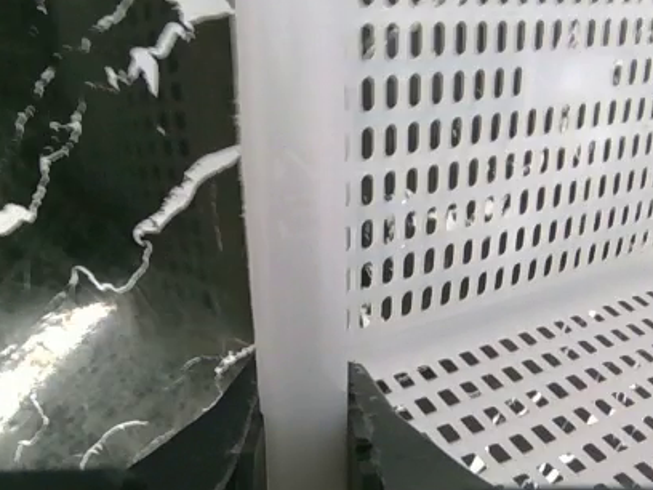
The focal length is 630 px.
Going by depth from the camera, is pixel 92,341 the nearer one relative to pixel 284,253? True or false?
False
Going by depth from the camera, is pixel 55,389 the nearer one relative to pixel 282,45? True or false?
False
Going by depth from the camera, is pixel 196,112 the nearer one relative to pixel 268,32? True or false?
False
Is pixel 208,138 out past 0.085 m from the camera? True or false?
True
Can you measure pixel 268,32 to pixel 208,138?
Around 0.131 m.
